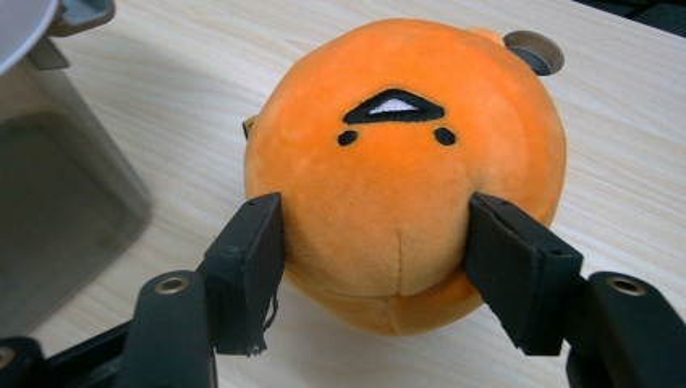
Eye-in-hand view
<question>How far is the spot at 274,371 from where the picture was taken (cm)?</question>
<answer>16.5 cm.</answer>
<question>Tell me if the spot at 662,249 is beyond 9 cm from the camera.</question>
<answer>Yes.</answer>
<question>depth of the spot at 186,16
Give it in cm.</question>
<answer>26.7 cm.</answer>
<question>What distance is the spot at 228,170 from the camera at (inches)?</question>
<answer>8.3 in.</answer>
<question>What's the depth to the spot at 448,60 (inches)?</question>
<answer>4.3 in.</answer>
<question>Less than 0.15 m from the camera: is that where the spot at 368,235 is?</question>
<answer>Yes.</answer>
